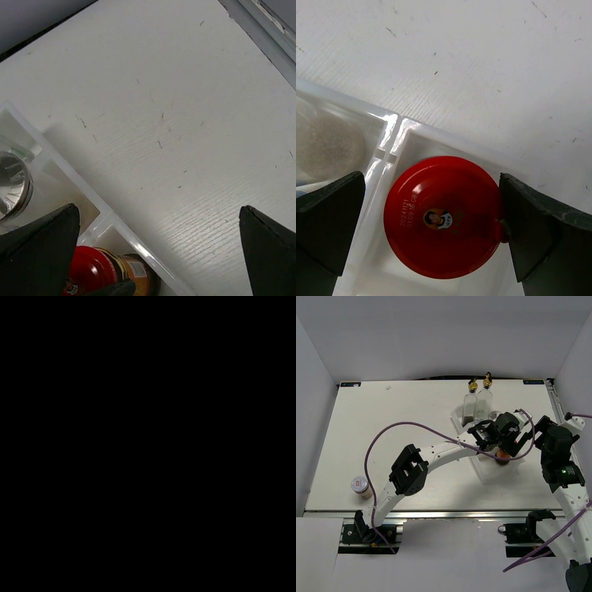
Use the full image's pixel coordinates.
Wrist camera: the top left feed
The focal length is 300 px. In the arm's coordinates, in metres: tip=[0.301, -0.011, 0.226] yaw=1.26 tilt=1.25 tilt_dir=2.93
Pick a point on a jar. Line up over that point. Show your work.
Jar: at (144, 289)
Where the gripper would land: (219, 255)
Error right in the picture ~ -0.066 m
Error up in the picture ~ -0.037 m
Picture right, in the arm's axes = (cos(yaw), sin(yaw)) = (cos(1.26), sin(1.26)) = (0.306, 0.952)
Picture up, in the arm's axes = (-sin(yaw), cos(yaw)) = (-0.952, 0.306)
Move = error right * picture right + error up * picture up = -0.066 * (0.306, 0.952) + (-0.037) * (-0.952, 0.306) = (0.015, -0.074) m
New position = tip + move = (0.301, -0.011) + (0.015, -0.074) = (0.316, -0.085) m
Distance to move = sqrt(0.015**2 + (-0.074)**2) = 0.076 m
Lined up before moving (within 0.02 m)? 0.076 >= 0.02, so no
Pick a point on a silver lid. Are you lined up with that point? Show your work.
Silver lid: at (1, 182)
Where the gripper would land: (219, 255)
Error right in the picture ~ -0.168 m
Error up in the picture ~ 0.050 m
Picture right, in the arm's axes = (cos(yaw), sin(yaw)) = (cos(1.26), sin(1.26)) = (0.306, 0.952)
Picture up, in the arm's axes = (-sin(yaw), cos(yaw)) = (-0.952, 0.306)
Move = error right * picture right + error up * picture up = -0.168 * (0.306, 0.952) + 0.050 * (-0.952, 0.306) = (-0.099, -0.145) m
New position = tip + move = (0.301, -0.011) + (-0.099, -0.145) = (0.202, -0.156) m
Distance to move = sqrt((-0.099)**2 + (-0.145)**2) = 0.176 m
Lined up (within 0.02 m)? 0.176 >= 0.02, so no
